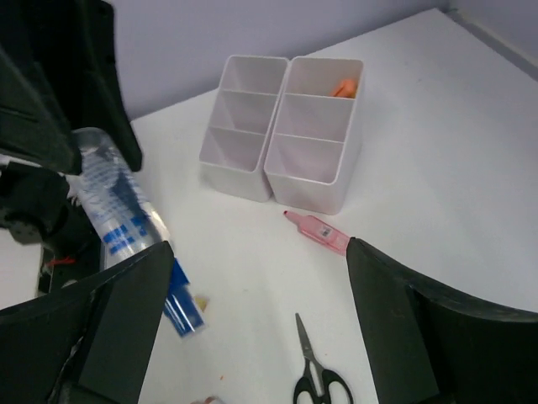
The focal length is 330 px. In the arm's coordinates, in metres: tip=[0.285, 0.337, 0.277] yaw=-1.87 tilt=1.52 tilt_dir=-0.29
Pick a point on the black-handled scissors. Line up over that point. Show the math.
Black-handled scissors: pixel (328, 376)
Going straight down, the gripper lands at: (305, 363)
Offset right in the picture ≈ 0.022 m
Offset up in the picture ≈ -0.014 m
Picture right, in the arm's axes = (cos(yaw), sin(yaw)) = (cos(-1.87), sin(-1.87)) = (-0.295, -0.956)
Picture up, in the arm's axes = (-sin(yaw), cos(yaw)) = (0.956, -0.295)
Move = offset right * picture right + offset up * picture up = 0.022 * (-0.295, -0.956) + (-0.014) * (0.956, -0.295) = (-0.020, -0.017) m
New position = tip + move = (0.285, 0.337) + (-0.020, -0.017) = (0.265, 0.320) m
Distance to move = sqrt((-0.020)^2 + (-0.017)^2) = 0.026 m
Lined up before moving (within 0.02 m)? 0.026 >= 0.02, so no
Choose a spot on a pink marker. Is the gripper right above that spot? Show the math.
Pink marker: pixel (311, 226)
Going straight down, the gripper lands at: (305, 363)
Offset right in the picture ≈ 0.018 m
Offset up in the picture ≈ 0.157 m
Picture right, in the arm's axes = (cos(yaw), sin(yaw)) = (cos(-1.87), sin(-1.87)) = (-0.295, -0.956)
Picture up, in the arm's axes = (-sin(yaw), cos(yaw)) = (0.956, -0.295)
Move = offset right * picture right + offset up * picture up = 0.018 * (-0.295, -0.956) + 0.157 * (0.956, -0.295) = (0.145, -0.064) m
New position = tip + move = (0.285, 0.337) + (0.145, -0.064) = (0.430, 0.273) m
Distance to move = sqrt(0.145^2 + (-0.064)^2) = 0.158 m
Lined up (within 0.02 m)? 0.158 >= 0.02, so no
